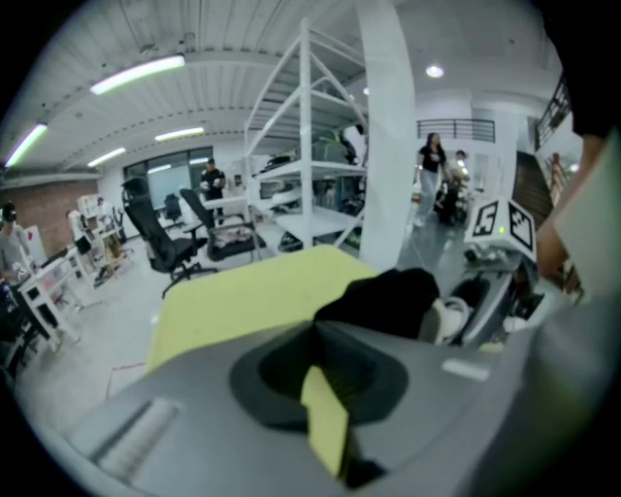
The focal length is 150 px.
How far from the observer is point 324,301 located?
349 mm

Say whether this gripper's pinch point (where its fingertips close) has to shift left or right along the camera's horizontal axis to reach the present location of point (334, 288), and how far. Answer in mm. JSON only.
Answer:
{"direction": "right", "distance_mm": 51}

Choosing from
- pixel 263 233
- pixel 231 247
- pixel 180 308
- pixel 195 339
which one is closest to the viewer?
pixel 195 339

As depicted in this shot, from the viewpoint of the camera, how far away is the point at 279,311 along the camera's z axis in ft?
1.060

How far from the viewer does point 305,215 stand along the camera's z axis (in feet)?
2.666

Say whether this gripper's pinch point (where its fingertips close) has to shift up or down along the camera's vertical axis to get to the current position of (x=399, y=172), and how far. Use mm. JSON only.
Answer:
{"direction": "up", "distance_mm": 514}

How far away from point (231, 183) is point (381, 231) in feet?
16.637

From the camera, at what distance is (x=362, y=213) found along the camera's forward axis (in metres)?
1.059

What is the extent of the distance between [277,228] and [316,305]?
8.108 feet

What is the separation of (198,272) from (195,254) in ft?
1.066

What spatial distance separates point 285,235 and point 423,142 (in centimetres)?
687.8

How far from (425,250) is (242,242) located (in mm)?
1914

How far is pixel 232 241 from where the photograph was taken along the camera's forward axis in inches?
47.53

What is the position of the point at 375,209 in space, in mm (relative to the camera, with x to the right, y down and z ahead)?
(413, -264, 906)

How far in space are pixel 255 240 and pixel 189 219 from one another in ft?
15.292

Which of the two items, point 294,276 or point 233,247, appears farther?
point 233,247

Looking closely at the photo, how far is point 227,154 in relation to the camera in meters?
4.038

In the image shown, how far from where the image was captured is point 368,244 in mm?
1038

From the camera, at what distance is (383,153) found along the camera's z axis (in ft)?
2.414

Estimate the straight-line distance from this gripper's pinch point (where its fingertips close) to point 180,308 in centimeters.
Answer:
41.6

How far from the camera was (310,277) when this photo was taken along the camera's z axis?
0.435 meters

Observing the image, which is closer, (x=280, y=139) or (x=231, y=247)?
(x=231, y=247)

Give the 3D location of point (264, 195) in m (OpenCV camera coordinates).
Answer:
(-1.708, -1.899, 4.873)

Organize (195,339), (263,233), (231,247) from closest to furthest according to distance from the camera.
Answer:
1. (195,339)
2. (231,247)
3. (263,233)

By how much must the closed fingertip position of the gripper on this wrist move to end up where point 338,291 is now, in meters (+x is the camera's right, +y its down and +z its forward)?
(0.060, 0.061, 0.268)

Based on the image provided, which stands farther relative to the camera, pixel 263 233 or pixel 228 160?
pixel 228 160

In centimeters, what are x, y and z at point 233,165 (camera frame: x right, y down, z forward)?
(-263.8, -278.8, 413.6)
